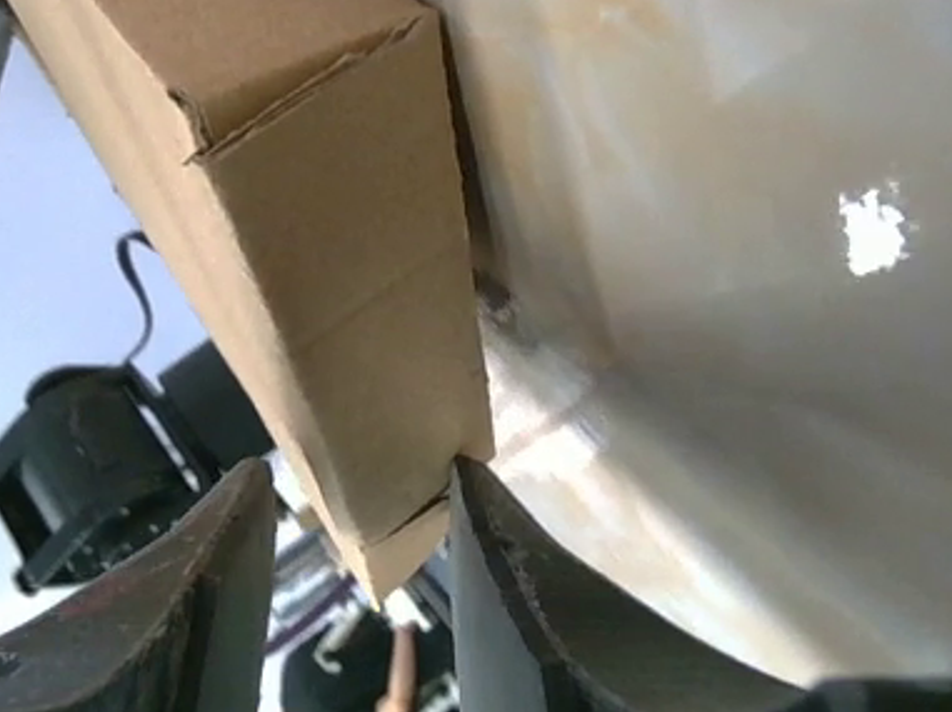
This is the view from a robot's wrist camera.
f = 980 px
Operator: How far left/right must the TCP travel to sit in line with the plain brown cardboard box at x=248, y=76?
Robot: Left by 7 mm.
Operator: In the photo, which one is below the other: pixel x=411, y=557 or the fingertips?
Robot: Pixel x=411, y=557.
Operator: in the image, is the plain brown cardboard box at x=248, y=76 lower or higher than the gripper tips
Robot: Higher.
